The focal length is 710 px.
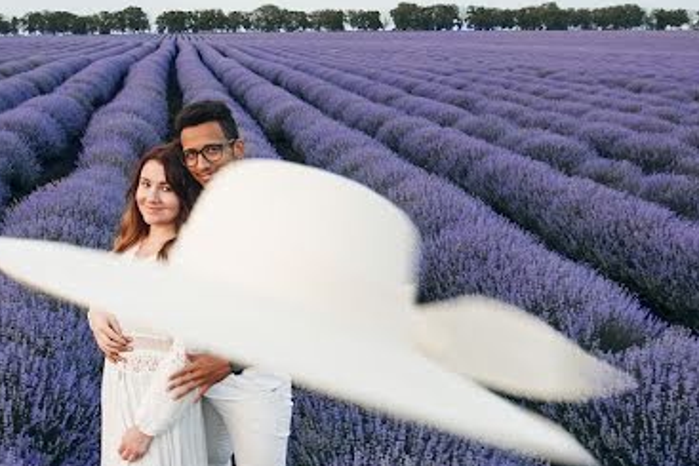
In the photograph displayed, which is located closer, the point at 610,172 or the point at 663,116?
the point at 610,172

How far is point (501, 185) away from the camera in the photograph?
23.2 ft

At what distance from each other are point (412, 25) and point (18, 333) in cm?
8209

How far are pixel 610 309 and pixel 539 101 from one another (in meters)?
10.3

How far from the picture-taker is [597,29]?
240 feet

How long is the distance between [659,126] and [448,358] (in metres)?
10.5

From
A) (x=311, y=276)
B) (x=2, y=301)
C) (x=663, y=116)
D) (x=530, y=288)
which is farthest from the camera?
(x=663, y=116)

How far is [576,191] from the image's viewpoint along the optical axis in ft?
20.7

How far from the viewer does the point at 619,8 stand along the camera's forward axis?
76942mm

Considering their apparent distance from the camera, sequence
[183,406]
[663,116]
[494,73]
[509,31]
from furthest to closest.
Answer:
[509,31], [494,73], [663,116], [183,406]

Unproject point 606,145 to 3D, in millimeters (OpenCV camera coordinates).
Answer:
(3095, -1122, 9627)

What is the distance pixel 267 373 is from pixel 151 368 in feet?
1.03

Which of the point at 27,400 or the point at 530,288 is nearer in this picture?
the point at 27,400

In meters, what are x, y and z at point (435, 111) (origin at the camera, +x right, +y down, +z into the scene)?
(1.26, -1.99, 11.86)

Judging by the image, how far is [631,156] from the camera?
8992 millimetres

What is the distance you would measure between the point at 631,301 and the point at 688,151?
5438mm

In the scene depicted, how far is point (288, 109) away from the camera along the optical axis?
11.4 m

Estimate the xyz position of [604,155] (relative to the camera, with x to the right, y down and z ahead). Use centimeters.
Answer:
(306, -100, 958)

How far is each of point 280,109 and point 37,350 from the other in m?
9.24

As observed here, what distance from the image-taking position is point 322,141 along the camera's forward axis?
8455 mm

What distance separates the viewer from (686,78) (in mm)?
18749

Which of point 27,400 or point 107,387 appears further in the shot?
point 27,400

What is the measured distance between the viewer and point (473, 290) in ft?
12.7
